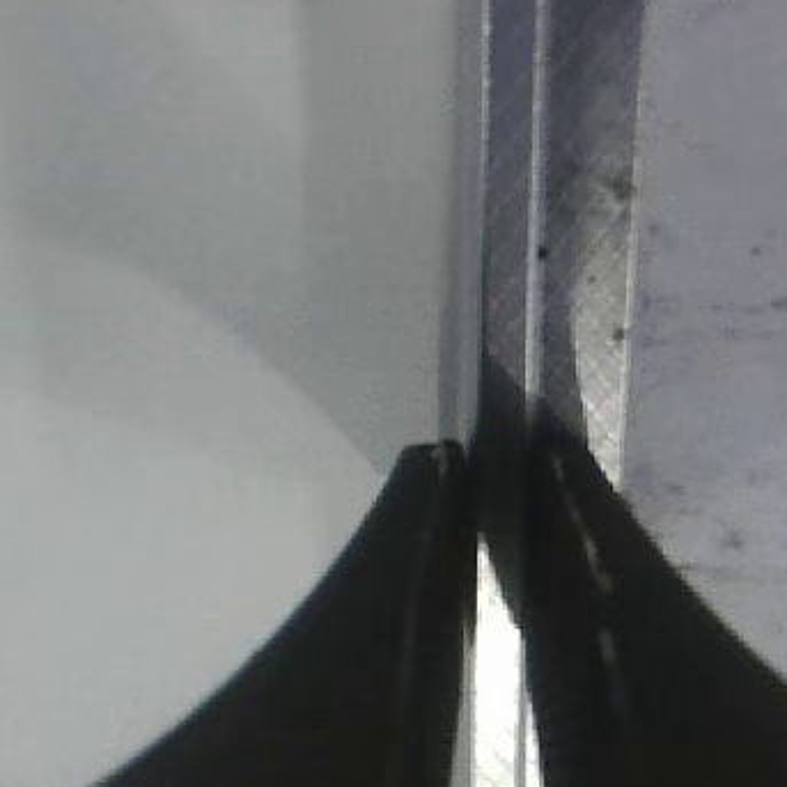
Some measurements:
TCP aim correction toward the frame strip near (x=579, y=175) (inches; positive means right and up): (+0.3, +1.6)
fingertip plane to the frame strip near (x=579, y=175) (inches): 0.4
